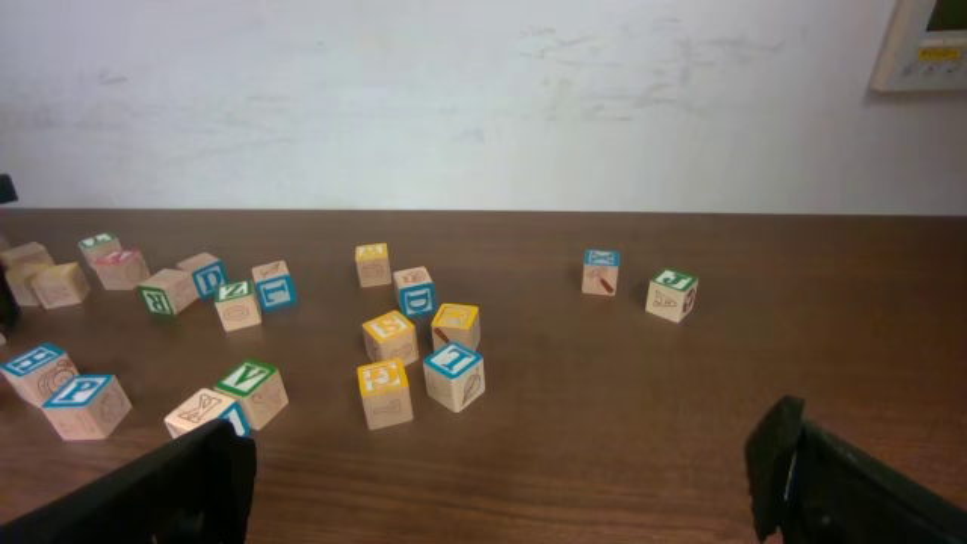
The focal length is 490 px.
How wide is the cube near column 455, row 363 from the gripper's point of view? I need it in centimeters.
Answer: 4.4 centimeters
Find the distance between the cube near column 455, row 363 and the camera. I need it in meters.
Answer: 0.329 meters
